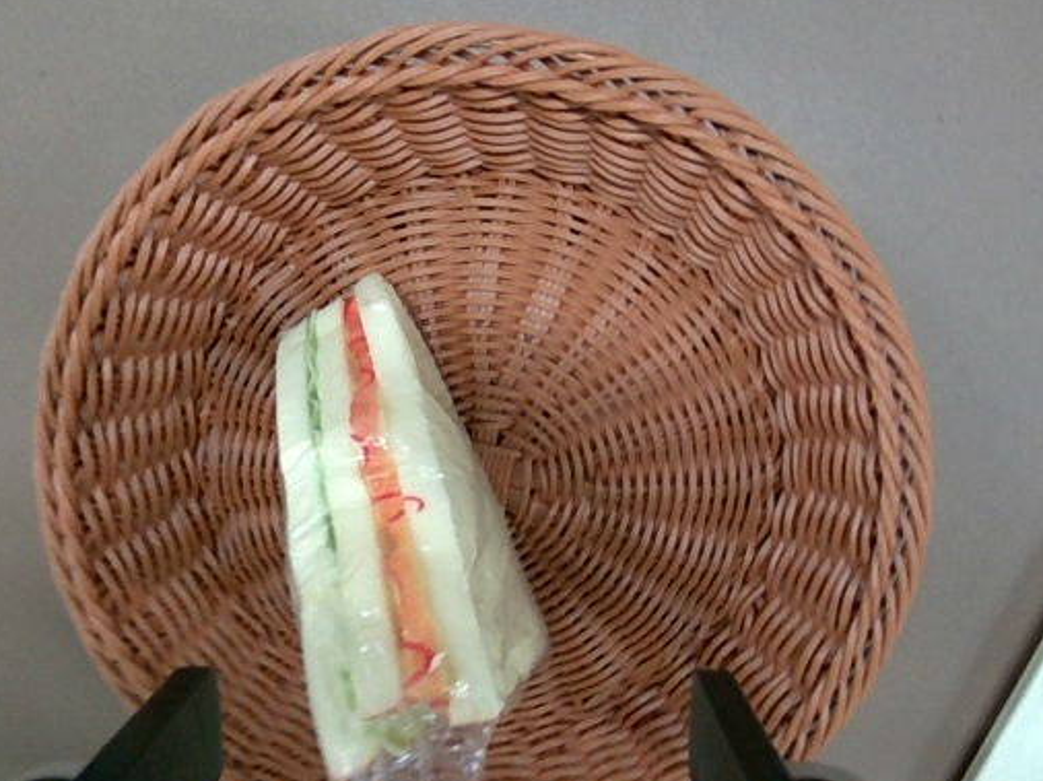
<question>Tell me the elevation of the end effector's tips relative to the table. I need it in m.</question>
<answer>The tips are 0.15 metres up.</answer>
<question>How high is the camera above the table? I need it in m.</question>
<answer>The camera is at 0.30 metres.</answer>
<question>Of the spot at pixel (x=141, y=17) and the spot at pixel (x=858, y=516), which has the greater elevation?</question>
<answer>It's the spot at pixel (x=858, y=516).</answer>
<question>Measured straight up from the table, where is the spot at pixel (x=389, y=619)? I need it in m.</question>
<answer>Its height is 0.11 metres.</answer>
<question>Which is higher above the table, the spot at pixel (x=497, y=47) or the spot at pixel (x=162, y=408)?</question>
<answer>The spot at pixel (x=497, y=47) is higher.</answer>
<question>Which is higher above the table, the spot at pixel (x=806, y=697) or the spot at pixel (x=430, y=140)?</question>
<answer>It's the spot at pixel (x=806, y=697).</answer>
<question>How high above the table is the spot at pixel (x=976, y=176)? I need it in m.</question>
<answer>It's 0.00 metres up.</answer>
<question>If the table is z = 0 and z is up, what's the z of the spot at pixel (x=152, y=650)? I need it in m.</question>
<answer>Its height is 0.05 metres.</answer>
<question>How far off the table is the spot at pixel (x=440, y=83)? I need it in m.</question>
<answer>It's 0.06 metres up.</answer>
